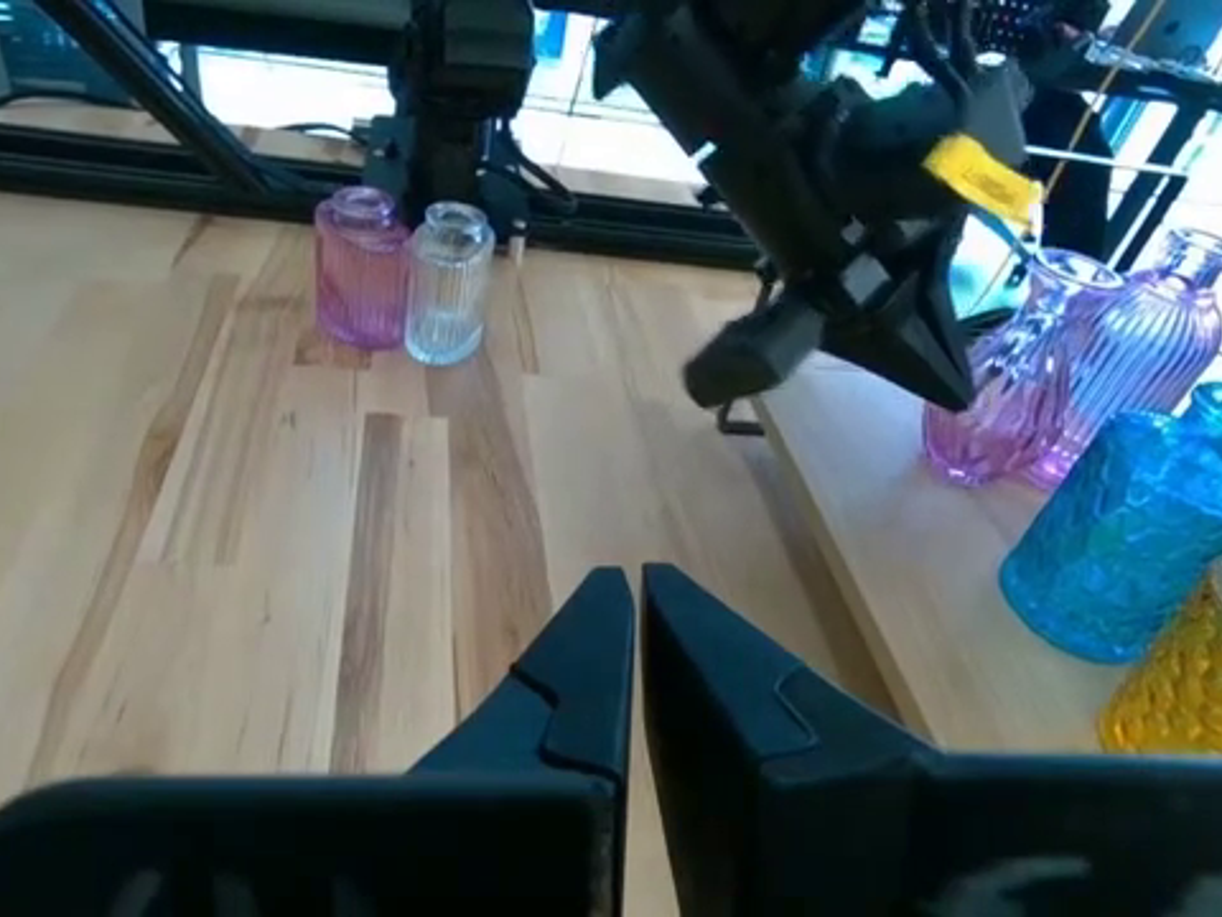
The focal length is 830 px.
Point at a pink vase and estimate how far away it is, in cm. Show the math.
Position in the image: (362, 238)
Edge pixels: (362, 187), (362, 347)
Size in the image = 347 - 187 = 160 px
Real size: about 9.1 cm
Depth = focal length * real size / size in the image = 830 * 9.1 / 160 = 47.2 cm
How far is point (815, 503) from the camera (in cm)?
38.3
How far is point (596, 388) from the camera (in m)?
0.505
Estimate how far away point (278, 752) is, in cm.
29.0
